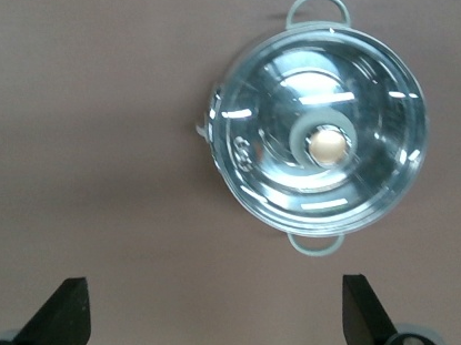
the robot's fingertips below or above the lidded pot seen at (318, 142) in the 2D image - Below.
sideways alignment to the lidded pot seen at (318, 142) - Right by 0.09 m.
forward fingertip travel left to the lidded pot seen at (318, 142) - 0.27 m.
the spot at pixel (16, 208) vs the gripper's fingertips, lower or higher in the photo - Higher.
